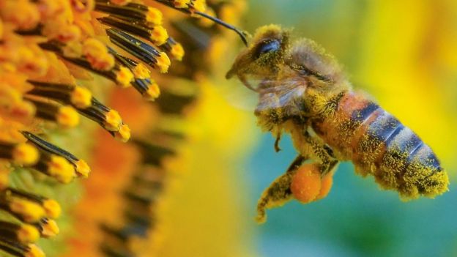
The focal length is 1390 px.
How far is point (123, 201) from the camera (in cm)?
10.0
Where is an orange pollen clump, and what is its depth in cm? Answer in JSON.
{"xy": [306, 183], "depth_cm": 7.8}
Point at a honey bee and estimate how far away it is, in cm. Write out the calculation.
Location: (327, 124)
Opposite edges: (239, 56), (433, 196)
Span in the image = sqrt((433 - 239)**2 + (196 - 56)**2) = 239 px
Physical span ~ 1.3 cm
Depth = focal length * physical span / span in the image = 1390 * 1.3 / 239 = 7.6 cm
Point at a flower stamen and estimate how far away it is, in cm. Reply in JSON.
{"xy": [140, 50], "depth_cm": 7.7}
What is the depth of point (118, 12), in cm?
7.5
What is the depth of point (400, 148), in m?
0.077
